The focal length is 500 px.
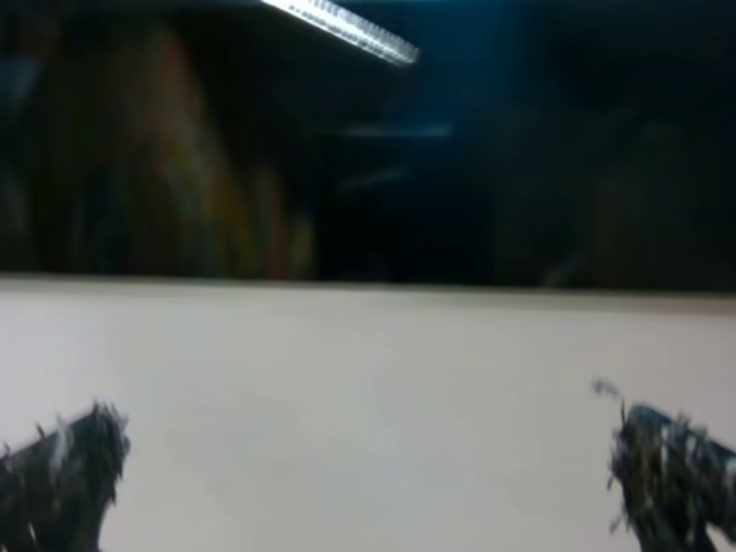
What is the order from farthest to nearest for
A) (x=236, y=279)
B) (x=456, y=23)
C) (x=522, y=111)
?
(x=236, y=279), (x=522, y=111), (x=456, y=23)

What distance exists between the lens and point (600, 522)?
0.61m

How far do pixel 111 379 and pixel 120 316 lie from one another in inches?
3.37

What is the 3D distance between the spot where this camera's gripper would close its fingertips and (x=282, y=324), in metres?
0.57

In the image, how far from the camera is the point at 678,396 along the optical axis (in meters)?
0.62

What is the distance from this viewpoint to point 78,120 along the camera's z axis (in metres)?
0.67

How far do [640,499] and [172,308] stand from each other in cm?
65.7

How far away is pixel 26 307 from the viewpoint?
0.68 meters

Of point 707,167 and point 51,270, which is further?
point 51,270

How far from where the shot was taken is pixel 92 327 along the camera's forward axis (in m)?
0.67

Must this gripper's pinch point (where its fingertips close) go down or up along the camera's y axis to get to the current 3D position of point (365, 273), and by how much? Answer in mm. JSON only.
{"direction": "up", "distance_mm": 38}

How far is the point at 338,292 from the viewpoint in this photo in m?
0.66

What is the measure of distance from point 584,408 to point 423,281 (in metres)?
0.26

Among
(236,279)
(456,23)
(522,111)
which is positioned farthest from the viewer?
(236,279)

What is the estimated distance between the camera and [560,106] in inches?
24.62

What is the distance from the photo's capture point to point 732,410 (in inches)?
24.25

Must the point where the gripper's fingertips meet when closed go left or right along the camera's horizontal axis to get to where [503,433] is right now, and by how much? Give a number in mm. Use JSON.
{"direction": "right", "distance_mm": 172}

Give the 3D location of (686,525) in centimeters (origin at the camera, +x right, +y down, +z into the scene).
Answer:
(5.2, 4.1, 8.3)

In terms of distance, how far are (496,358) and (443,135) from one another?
29.3 cm

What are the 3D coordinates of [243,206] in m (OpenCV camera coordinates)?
(-0.169, -0.094, 0.669)

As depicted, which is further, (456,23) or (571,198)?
(571,198)

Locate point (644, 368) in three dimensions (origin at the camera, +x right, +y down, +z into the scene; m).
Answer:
(0.345, 0.116, 0.626)

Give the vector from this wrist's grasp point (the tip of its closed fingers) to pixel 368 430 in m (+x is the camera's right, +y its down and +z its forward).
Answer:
(0.003, 0.163, 0.544)

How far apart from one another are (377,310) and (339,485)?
0.750 feet

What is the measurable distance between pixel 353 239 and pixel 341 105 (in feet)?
0.57

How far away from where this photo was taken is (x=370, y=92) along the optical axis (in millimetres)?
632
